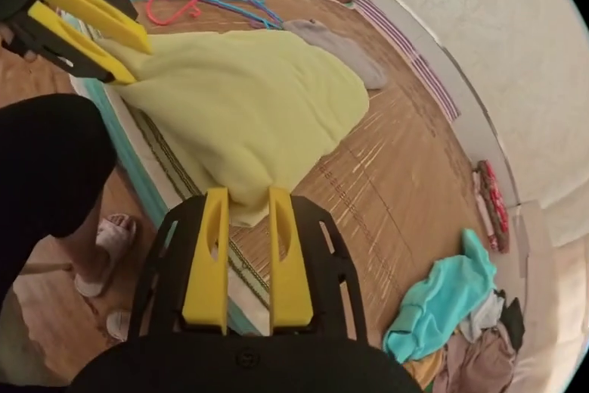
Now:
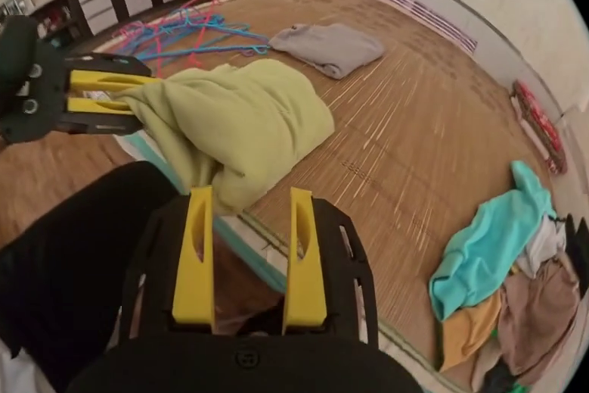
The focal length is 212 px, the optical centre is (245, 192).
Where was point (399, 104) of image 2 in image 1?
[388, 140]
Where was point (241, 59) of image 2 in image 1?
[248, 27]
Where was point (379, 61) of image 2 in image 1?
[378, 92]
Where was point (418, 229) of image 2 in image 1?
[385, 275]
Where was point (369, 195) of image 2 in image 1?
[350, 226]
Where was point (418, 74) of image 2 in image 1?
[407, 119]
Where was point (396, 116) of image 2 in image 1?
[384, 150]
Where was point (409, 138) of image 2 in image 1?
[391, 177]
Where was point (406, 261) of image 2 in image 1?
[369, 308]
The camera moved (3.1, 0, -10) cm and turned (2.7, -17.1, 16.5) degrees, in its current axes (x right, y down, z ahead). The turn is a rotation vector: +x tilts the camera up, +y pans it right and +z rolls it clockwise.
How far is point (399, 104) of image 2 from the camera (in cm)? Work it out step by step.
Match in image 1: (388, 140)
Lens distortion: too large to triangulate
Depth ≈ 46.4 cm
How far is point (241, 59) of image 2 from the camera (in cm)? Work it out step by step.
Match in image 1: (248, 27)
Lens distortion: too large to triangulate
Depth ≈ 51.8 cm
